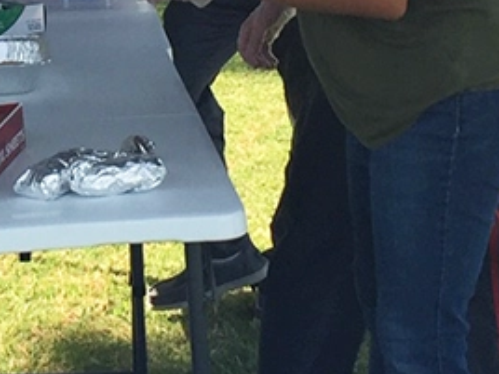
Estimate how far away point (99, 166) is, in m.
2.281
